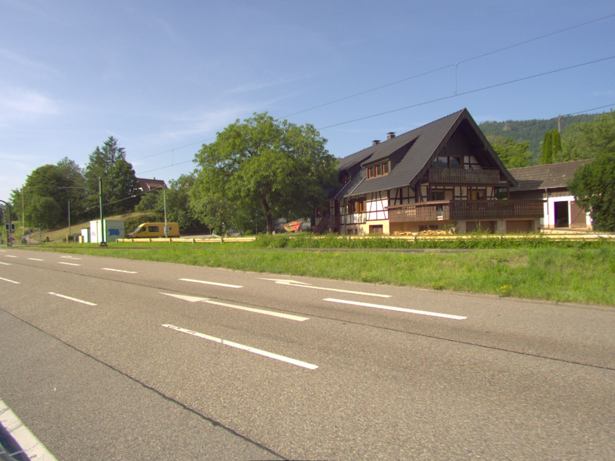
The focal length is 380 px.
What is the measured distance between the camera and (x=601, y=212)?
85.7 ft

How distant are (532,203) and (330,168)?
1627cm

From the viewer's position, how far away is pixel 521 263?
9296 mm

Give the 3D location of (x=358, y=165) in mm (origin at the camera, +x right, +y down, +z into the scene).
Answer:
(4988, -6251, 38314)

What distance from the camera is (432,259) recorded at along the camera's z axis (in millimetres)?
10643

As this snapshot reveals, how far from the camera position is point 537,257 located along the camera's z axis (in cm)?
943

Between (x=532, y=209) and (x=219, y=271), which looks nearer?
(x=219, y=271)

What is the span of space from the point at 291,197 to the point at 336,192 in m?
4.40

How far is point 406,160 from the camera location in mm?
30049

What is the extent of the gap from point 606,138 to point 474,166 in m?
26.9

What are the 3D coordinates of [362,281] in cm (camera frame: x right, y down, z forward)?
(137, 124, 979)

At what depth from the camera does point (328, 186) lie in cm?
4188

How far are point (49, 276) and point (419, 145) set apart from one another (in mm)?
26337

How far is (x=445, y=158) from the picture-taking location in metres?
34.0

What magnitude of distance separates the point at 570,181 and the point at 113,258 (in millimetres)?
28602

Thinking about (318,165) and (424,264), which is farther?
(318,165)

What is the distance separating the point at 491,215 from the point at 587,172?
620 cm

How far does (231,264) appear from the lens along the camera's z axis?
46.3 feet

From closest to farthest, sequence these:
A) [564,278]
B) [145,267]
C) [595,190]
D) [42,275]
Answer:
1. [564,278]
2. [42,275]
3. [145,267]
4. [595,190]

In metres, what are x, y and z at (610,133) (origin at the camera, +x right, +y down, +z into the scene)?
(34.85, -10.89, 45.91)

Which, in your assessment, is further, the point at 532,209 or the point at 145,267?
the point at 532,209

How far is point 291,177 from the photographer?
3381 centimetres

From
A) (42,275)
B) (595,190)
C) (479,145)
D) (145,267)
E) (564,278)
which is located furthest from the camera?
(479,145)
